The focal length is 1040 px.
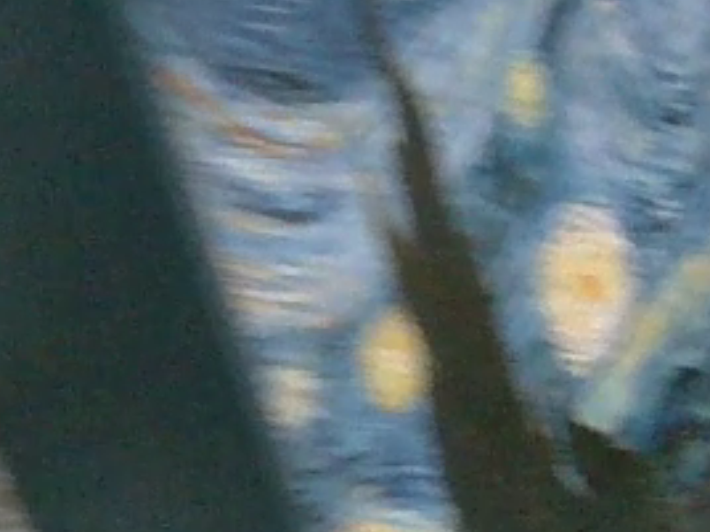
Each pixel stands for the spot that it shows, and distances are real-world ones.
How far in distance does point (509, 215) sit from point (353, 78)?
3.1 cm

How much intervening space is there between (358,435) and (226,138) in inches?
1.42

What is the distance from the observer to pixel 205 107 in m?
0.10

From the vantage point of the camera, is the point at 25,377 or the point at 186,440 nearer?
the point at 186,440

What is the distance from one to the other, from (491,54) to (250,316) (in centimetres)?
4.9

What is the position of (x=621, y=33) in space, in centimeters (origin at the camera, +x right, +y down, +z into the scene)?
(3.7, -3.2, 15.3)

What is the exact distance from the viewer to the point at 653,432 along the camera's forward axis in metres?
0.16

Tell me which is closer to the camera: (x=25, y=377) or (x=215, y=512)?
(x=215, y=512)

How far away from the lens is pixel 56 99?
108 millimetres

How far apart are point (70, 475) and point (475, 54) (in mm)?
80

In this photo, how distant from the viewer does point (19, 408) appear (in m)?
0.15

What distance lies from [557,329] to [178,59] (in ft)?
0.22

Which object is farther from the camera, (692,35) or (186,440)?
(692,35)

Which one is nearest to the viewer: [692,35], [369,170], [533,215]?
[369,170]

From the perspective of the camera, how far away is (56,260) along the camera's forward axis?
4.82 inches

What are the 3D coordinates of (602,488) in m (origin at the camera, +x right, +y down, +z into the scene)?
(0.035, 0.032, 0.150)

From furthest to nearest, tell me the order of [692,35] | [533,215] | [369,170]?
1. [692,35]
2. [533,215]
3. [369,170]

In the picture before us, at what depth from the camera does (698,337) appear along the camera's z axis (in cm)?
17.0

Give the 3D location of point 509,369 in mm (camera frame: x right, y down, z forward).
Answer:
(19, 13, 135)

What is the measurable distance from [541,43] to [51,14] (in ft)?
0.21

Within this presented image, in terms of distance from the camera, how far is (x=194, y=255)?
102mm

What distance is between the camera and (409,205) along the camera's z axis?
0.398 ft

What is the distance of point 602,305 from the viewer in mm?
150
